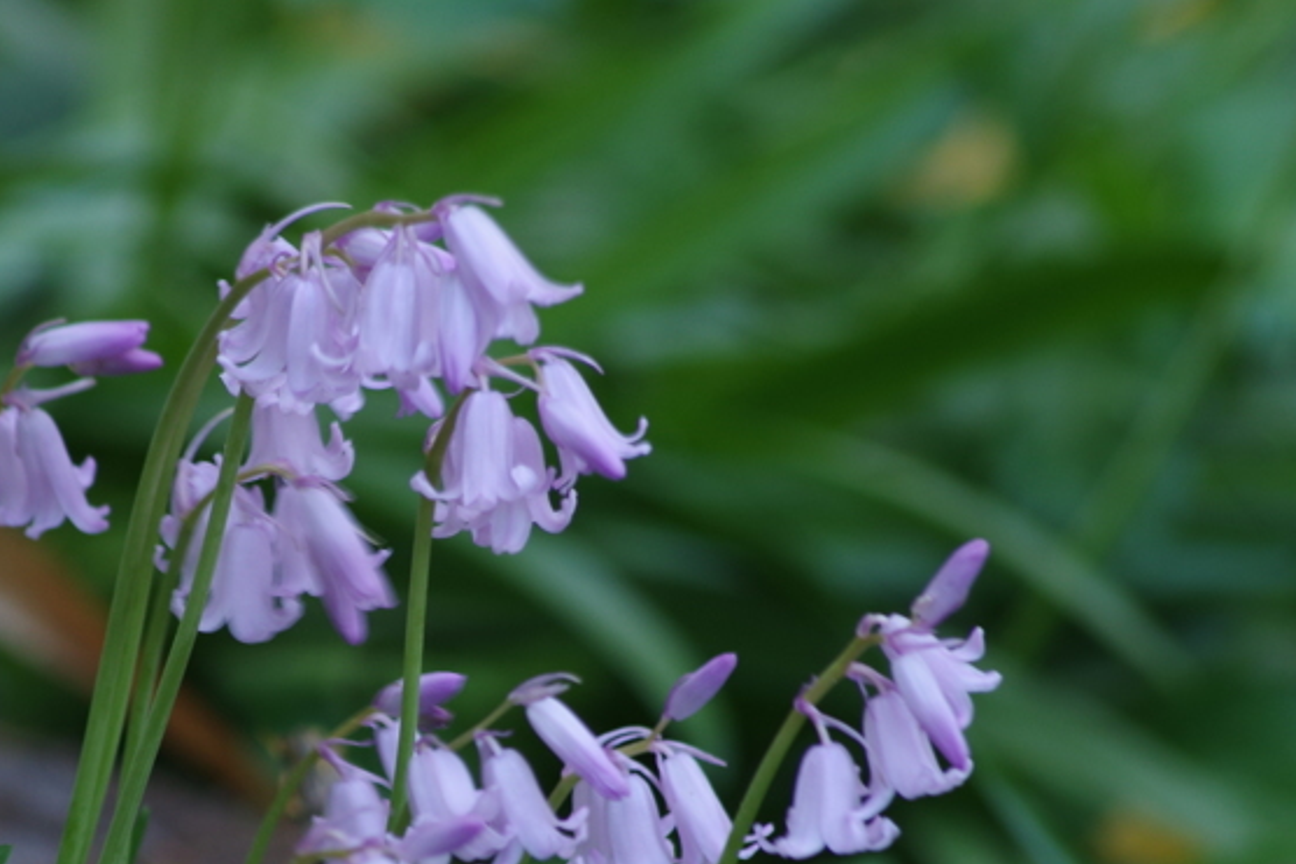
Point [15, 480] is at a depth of 31.3 cm.
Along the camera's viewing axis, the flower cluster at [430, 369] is 28.2 cm out.
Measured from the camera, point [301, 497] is 29.8 cm away.
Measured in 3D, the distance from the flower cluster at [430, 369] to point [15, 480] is 5.4 cm.
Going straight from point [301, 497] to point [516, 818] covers 3.9 cm.
